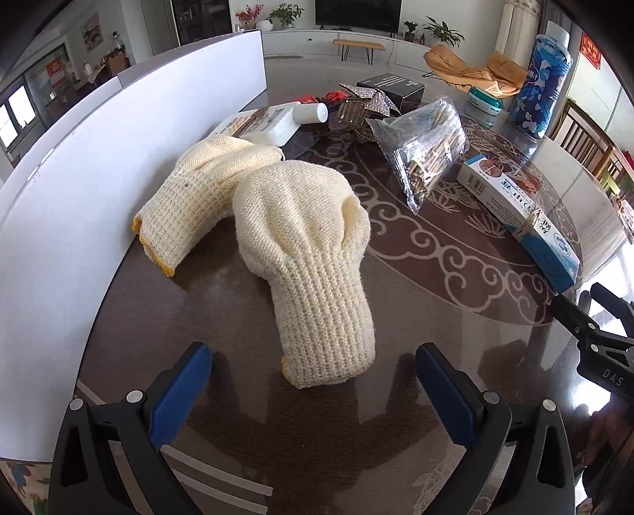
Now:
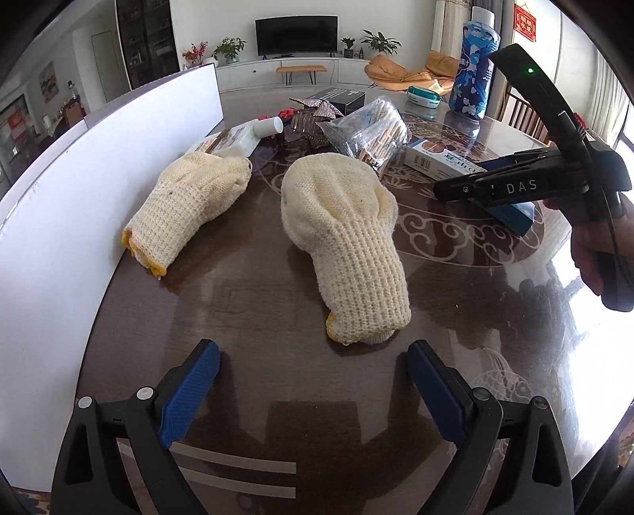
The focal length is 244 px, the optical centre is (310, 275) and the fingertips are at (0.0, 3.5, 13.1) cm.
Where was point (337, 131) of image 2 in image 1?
[389, 133]
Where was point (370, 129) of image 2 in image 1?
[427, 136]
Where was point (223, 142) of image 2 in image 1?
[258, 123]
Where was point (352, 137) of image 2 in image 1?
[406, 145]
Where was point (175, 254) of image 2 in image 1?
[185, 254]
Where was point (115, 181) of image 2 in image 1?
[136, 155]
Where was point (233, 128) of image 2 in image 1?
[272, 107]
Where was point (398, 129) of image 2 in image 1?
[456, 138]
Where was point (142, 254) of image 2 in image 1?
[150, 251]
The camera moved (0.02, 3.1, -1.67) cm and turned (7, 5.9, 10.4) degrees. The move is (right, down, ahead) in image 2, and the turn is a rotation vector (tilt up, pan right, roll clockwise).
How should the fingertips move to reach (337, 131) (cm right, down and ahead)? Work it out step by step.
In image 1: (389, 133)
Lens distortion: large, but it has little effect on this depth
Corrected for the turn = (389, 133) rotated by (-7, -5.9, -10.4) degrees = (336, 164)
Parallax in y = 164 - 131 = 33 px
Pixels from centre = 164 - 275 = -111 px
Depth = (focal length · move down - pixels from centre · move ahead) / parallax = (244 · 3.1 - (-111) · (-1.67)) / 33 = (756.4 - 185.37) / 33 = 571.03 / 33 = 17.3 cm
Right of the camera ≈ 2.2 cm
Down from the camera ≈ -11.7 cm
Offset = (right, down, depth) - fingertips = (2.2, -11.7, 17.3) - (0.0, 3.5, 13.1) = (2.2, -15.2, 4.2) cm
Between the fingers? no
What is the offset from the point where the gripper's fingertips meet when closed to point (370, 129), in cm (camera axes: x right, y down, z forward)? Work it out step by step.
In image 1: (427, 136)
Lens distortion: too large to triangulate
Depth by eye ≈ 18.4 cm
Right of the camera ≈ 5.3 cm
Down from the camera ≈ -12.9 cm
Offset = (right, down, depth) - fingertips = (5.3, -12.9, 18.4) - (0.0, 3.5, 13.1) = (5.3, -16.4, 5.3) cm
Between the fingers? no
